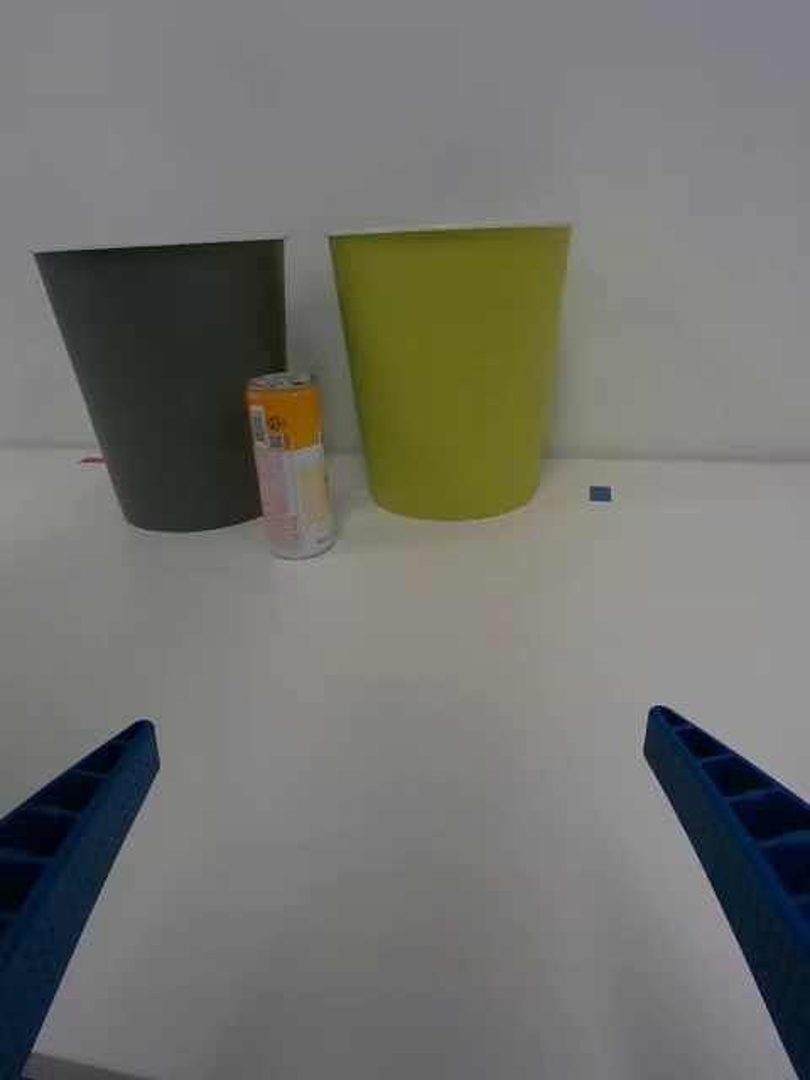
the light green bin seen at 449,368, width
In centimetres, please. 17.0cm
